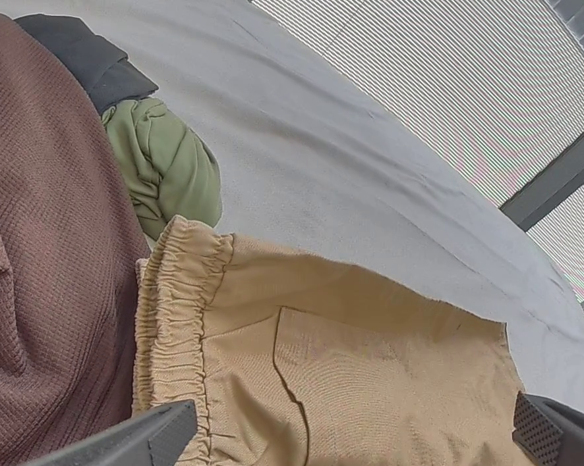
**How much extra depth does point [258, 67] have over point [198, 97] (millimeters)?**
177 millimeters

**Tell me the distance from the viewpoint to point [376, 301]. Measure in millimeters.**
251 millimeters

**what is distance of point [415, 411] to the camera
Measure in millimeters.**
227 millimeters

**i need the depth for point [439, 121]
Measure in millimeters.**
1170 millimeters

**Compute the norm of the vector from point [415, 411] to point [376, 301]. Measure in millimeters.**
91 millimeters

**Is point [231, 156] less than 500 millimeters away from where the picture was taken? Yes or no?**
yes

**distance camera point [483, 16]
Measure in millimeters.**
920 millimeters

